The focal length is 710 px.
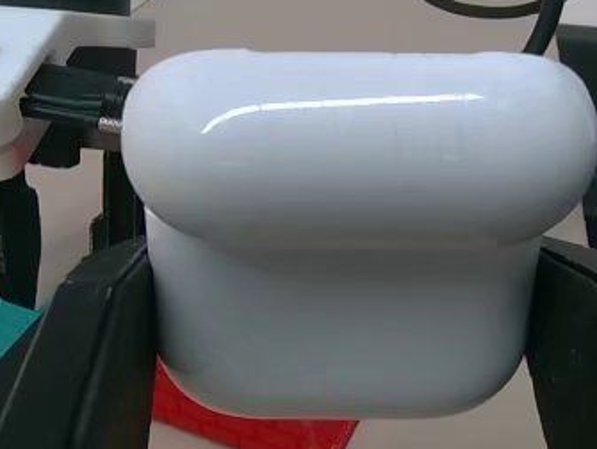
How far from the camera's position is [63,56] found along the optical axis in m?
0.190

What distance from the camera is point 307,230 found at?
0.246 ft

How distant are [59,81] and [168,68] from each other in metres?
0.110

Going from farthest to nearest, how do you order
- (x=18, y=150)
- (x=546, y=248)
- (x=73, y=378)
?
(x=18, y=150), (x=546, y=248), (x=73, y=378)

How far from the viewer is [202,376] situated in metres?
0.090

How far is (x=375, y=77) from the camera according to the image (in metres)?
0.073

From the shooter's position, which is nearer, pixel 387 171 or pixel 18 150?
pixel 387 171

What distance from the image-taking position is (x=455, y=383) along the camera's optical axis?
89 millimetres

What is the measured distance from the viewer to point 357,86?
7.2 cm

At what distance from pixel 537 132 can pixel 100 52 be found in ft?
0.595

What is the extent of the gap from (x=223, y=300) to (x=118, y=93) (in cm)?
10.5

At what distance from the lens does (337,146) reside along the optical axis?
0.232 feet

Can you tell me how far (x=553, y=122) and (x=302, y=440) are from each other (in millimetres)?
154

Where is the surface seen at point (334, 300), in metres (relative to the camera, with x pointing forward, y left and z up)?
(0.086, -0.004, -0.009)

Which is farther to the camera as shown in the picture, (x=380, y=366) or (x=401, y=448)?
(x=401, y=448)

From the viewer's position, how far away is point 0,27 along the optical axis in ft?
0.583

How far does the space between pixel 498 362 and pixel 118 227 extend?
19.0 centimetres

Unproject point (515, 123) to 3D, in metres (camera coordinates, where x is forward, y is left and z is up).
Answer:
(0.070, -0.021, 0.010)

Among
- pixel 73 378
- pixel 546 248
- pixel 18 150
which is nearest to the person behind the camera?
pixel 73 378

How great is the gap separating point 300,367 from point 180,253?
0.82 inches

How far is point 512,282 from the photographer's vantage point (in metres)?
0.086

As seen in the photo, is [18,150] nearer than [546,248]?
No

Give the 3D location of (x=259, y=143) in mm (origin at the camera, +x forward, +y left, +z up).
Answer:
(70, 4, 8)
